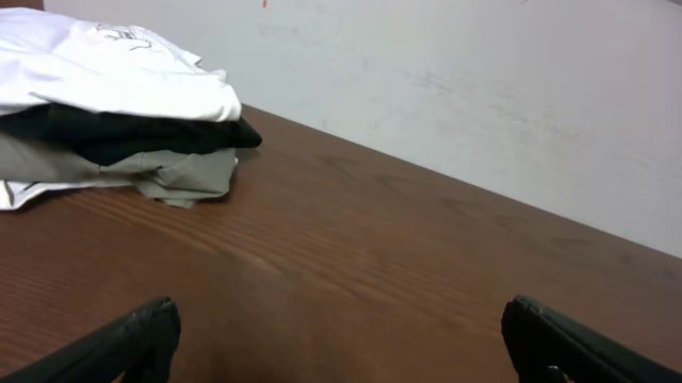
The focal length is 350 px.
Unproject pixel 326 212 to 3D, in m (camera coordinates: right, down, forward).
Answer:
(-0.021, 0.024, 0.421)

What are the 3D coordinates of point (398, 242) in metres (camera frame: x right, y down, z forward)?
(0.065, 0.059, 0.416)

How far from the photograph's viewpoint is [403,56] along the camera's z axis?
0.54 m

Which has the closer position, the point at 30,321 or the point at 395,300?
the point at 30,321

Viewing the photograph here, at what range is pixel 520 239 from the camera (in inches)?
20.49

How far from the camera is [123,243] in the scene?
28.8cm

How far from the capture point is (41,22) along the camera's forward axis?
312 millimetres

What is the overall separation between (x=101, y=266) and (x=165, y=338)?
227 millimetres

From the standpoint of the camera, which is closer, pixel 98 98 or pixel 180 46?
pixel 98 98

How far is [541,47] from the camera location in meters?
0.51

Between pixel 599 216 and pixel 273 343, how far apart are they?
0.65m

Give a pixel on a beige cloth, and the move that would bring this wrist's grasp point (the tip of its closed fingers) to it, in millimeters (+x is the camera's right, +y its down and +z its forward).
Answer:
(161,171), offset (-163, -52, 215)

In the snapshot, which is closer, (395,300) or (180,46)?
(395,300)

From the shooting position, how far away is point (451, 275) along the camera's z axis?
1.309 feet

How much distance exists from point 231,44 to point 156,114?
32.1cm

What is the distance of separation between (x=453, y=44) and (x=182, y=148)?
0.42 meters

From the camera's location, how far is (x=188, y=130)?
0.32 metres

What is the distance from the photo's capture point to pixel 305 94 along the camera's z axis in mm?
587
